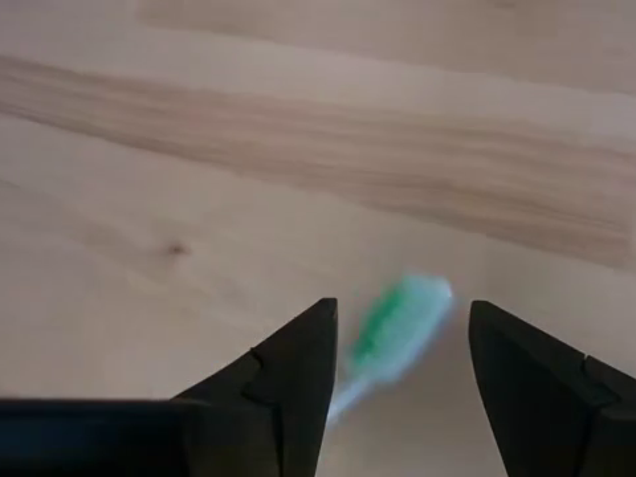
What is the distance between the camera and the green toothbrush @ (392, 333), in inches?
4.7 in
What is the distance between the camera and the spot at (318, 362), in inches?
3.2 in
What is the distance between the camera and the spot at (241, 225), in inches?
5.7 in
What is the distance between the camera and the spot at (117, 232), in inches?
6.4 in
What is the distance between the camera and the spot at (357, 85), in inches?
5.5 in
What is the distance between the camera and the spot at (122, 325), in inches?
6.0 in
